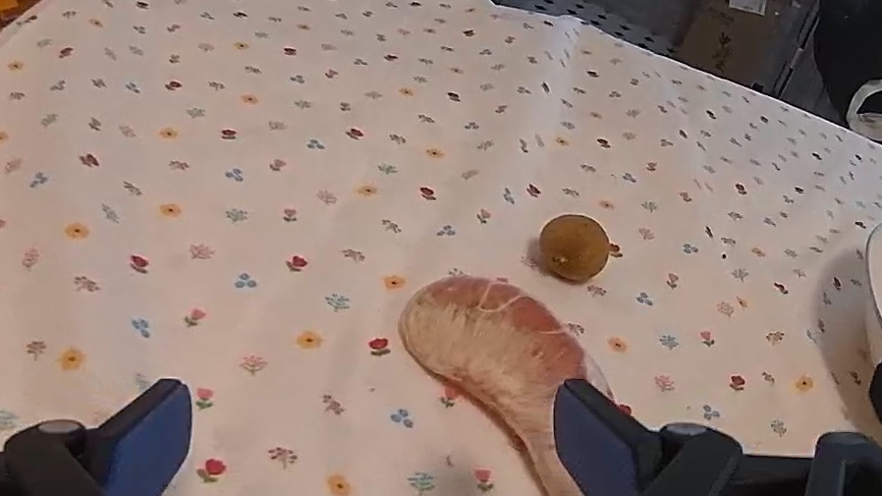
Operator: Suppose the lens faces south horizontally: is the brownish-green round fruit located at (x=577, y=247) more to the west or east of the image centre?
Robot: west
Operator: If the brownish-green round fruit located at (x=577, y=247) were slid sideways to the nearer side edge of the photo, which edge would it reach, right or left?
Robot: right
